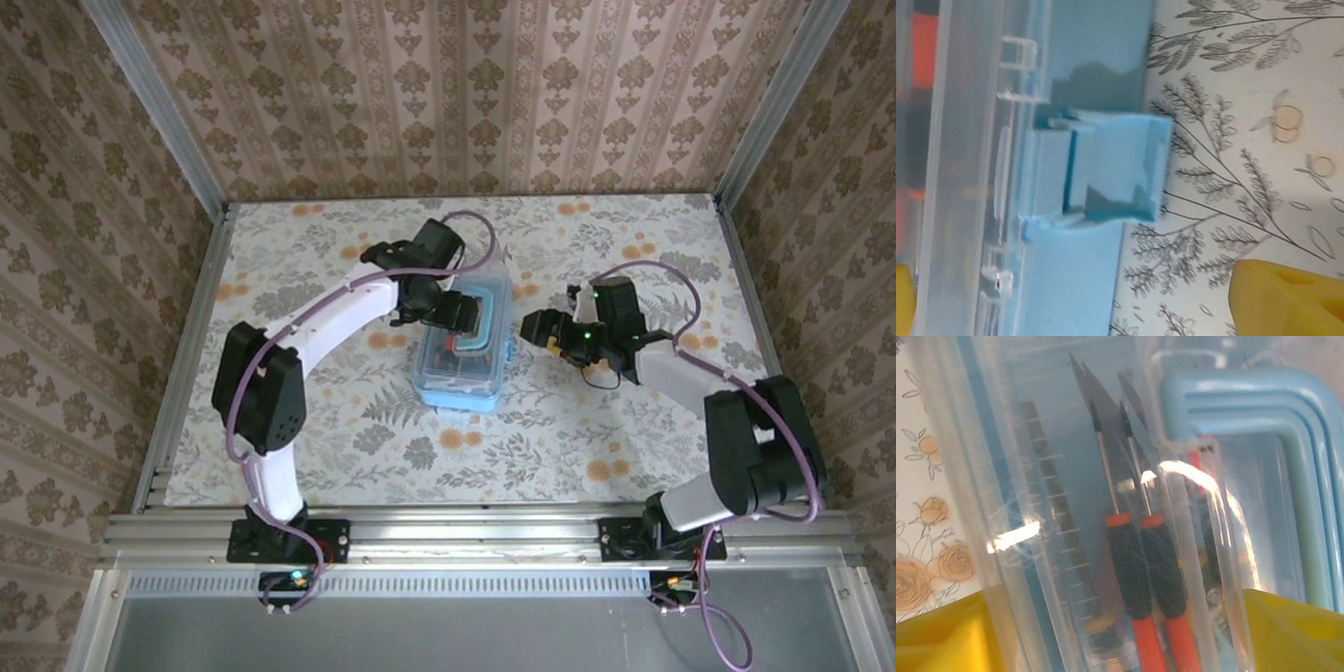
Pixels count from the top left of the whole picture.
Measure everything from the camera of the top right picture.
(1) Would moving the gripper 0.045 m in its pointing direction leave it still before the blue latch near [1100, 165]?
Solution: yes
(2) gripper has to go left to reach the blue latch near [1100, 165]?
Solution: no
